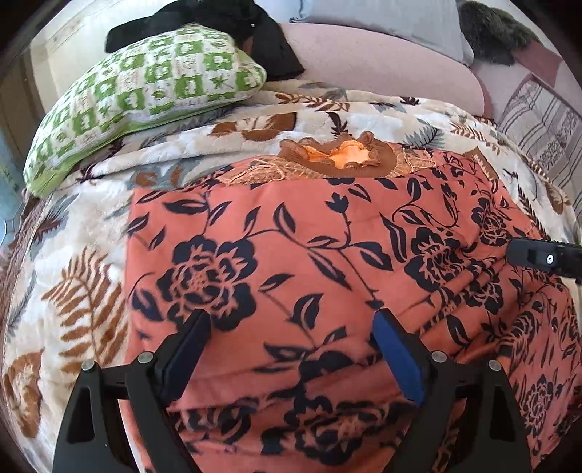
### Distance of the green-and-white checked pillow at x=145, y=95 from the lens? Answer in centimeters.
22.2 centimeters

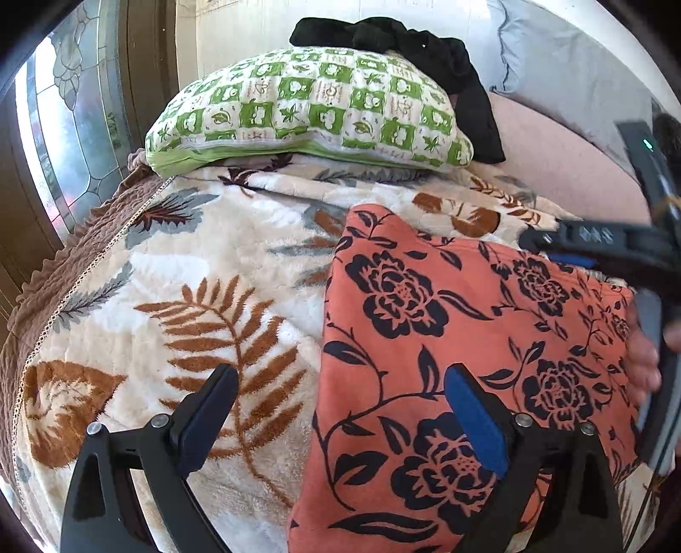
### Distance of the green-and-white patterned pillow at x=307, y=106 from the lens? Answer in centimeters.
26.8 centimeters

